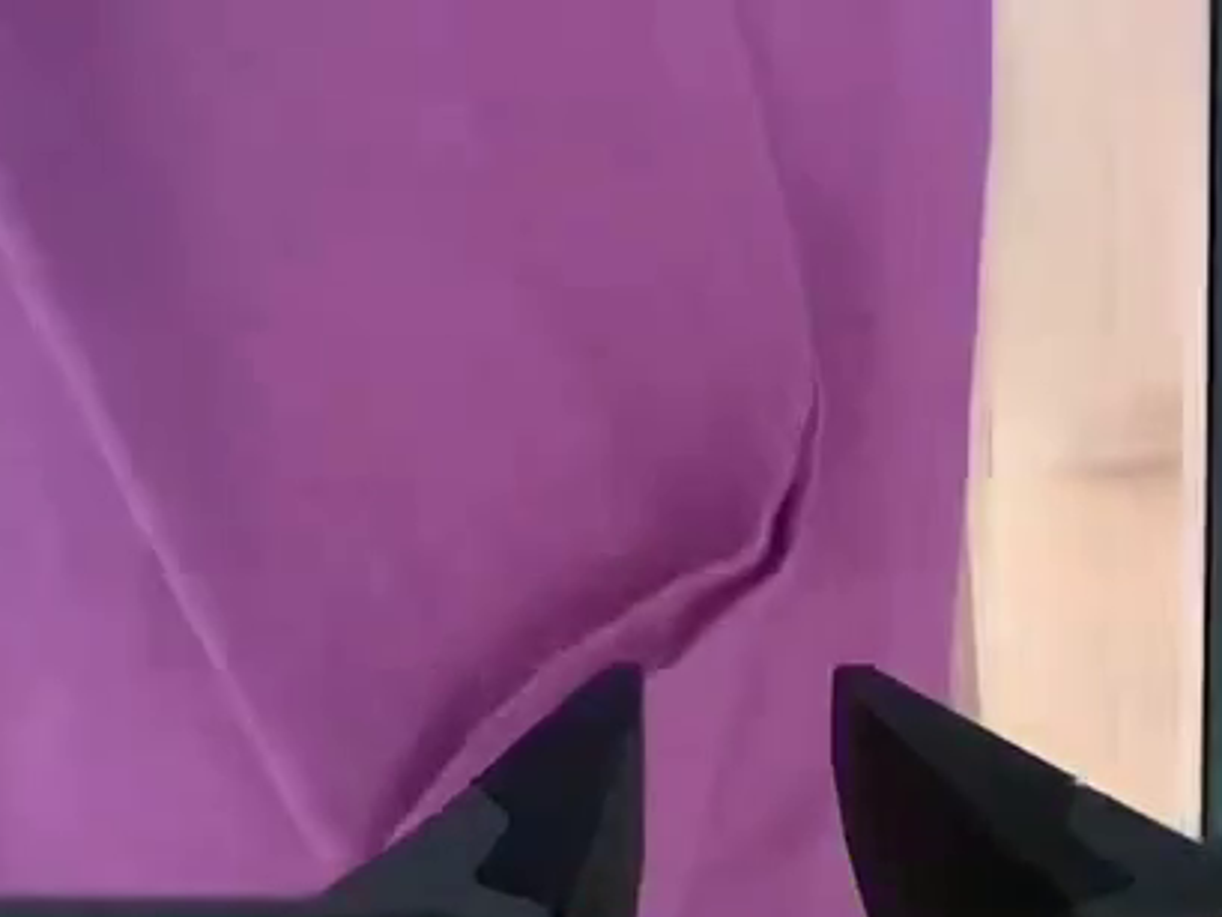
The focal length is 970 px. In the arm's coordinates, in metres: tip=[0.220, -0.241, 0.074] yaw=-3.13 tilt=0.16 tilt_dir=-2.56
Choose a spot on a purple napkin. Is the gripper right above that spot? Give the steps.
Purple napkin: at (336, 359)
Spot straight below the gripper: (656, 528)
Error right in the picture ≈ -0.059 m
Error up in the picture ≈ 0.035 m
Picture right, in the arm's axes = (cos(yaw), sin(yaw)) = (cos(-3.13), sin(-3.13)) = (-1.000, -0.012)
Picture up, in the arm's axes = (-sin(yaw), cos(yaw)) = (0.012, -1.000)
Move = error right × picture right + error up × picture up = -0.059 × (-1.000, -0.012) + 0.035 × (0.012, -1.000) = (0.059, -0.034) m
Goal = tip + move = (0.220, -0.241) + (0.059, -0.034) = (0.279, -0.275) m
Length of the move = √(0.059² + (-0.034)²) = 0.068 m
Lined up (within 0.02 m)? 0.068 ≥ 0.02, so no
